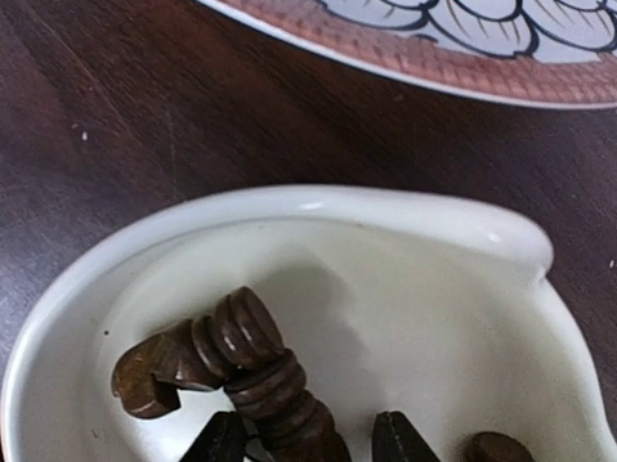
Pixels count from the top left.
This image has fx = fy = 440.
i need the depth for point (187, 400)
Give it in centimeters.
10.1
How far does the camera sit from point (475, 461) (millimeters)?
97
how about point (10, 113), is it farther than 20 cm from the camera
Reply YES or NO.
NO
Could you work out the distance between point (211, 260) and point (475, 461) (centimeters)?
8.4
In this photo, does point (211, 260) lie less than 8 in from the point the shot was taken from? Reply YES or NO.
YES
